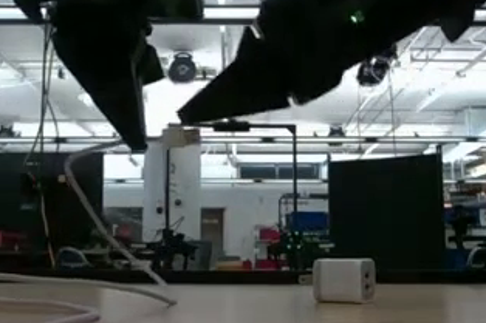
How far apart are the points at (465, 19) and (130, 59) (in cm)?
22.9
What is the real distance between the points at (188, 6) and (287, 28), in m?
0.13
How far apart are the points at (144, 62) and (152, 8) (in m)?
0.04
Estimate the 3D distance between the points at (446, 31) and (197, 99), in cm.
19.1
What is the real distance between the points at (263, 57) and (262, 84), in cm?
2.7
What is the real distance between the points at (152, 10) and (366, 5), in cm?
15.8
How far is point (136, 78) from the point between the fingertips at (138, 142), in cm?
5.0
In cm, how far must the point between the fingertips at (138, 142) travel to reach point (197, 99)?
5.3
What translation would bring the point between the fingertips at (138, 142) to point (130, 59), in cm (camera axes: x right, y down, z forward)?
-0.2, -5.5, -1.7
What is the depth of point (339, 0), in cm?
33.9
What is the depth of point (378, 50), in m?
0.35
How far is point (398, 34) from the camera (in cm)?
35.4
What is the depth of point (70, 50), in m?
0.33
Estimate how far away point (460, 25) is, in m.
0.35
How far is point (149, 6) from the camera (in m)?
0.38
